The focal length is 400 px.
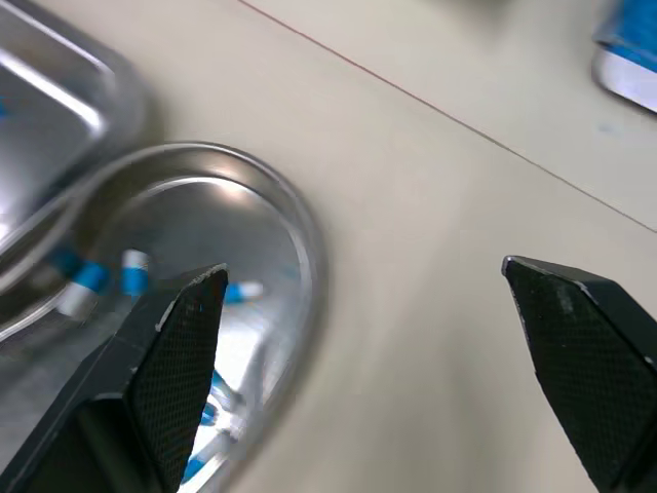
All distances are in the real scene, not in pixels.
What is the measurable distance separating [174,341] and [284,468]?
0.098 m

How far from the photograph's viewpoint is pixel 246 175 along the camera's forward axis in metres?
0.181

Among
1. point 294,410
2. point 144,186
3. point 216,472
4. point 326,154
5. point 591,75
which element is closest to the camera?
point 216,472

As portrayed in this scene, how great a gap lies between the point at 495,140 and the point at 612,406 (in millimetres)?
192

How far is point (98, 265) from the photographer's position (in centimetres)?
16.6

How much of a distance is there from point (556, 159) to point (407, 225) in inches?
4.17

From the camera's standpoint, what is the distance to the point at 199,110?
20.8cm

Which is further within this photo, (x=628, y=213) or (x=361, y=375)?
(x=628, y=213)

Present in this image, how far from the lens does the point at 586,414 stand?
7.0cm

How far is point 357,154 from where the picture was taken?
20.9cm

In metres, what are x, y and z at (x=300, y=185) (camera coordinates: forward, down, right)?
(0.195, -0.030, -0.014)

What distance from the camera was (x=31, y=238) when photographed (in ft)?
0.500

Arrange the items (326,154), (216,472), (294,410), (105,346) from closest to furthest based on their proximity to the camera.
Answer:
(105,346) → (216,472) → (294,410) → (326,154)

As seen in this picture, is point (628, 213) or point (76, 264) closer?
point (76, 264)

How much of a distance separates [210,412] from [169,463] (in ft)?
0.281

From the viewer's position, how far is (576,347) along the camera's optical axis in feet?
0.236

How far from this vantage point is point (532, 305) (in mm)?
87

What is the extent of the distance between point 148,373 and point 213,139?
162mm

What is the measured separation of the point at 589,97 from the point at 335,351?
0.767ft

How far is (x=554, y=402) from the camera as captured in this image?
8.0 cm

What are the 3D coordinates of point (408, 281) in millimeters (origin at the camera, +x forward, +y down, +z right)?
(179, 15, 35)

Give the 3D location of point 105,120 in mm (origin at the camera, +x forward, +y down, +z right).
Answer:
(193, -62, -110)

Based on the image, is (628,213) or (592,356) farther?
(628,213)
